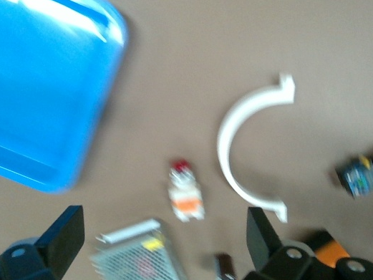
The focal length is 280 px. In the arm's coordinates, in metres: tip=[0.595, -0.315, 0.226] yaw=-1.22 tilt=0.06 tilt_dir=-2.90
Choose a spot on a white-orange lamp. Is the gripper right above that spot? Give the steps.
White-orange lamp: pixel (185, 192)
Spot straight below the gripper: (176, 137)
Offset right in the picture ≈ 0.012 m
Offset up in the picture ≈ -0.072 m
Picture right, in the arm's axes = (cos(yaw), sin(yaw)) = (cos(-1.22), sin(-1.22)) = (0.344, -0.939)
Picture up, in the arm's axes = (-sin(yaw), cos(yaw)) = (0.939, 0.344)
Move = offset right * picture right + offset up * picture up = 0.012 * (0.344, -0.939) + (-0.072) * (0.939, 0.344) = (-0.063, -0.036) m
Target = tip + move = (0.595, -0.315) + (-0.063, -0.036) = (0.532, -0.351) m
Distance to move = sqrt((-0.063)^2 + (-0.036)^2) = 0.073 m
Lined up (within 0.02 m)? 0.073 >= 0.02, so no
